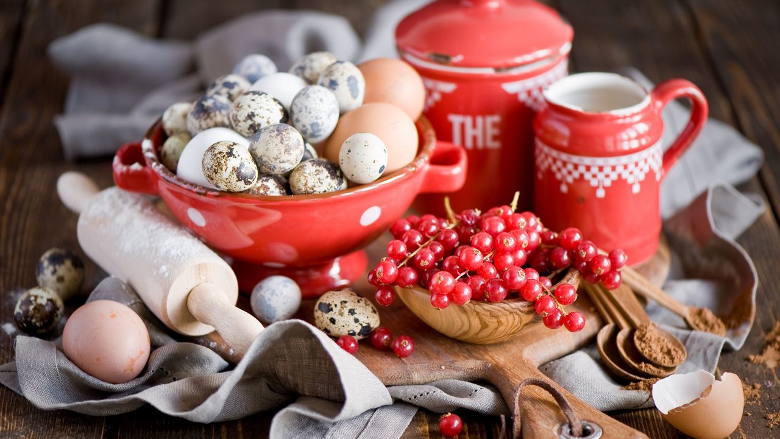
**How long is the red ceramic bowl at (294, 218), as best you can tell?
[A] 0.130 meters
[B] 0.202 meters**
B

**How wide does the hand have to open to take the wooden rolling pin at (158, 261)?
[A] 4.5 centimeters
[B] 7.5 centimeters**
A

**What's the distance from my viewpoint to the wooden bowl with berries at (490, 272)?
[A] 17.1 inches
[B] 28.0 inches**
B

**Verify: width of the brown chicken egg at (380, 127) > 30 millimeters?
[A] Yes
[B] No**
A

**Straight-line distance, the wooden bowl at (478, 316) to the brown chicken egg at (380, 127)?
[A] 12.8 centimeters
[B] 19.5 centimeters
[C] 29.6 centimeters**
A

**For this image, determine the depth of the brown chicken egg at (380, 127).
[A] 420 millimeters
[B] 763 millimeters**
B

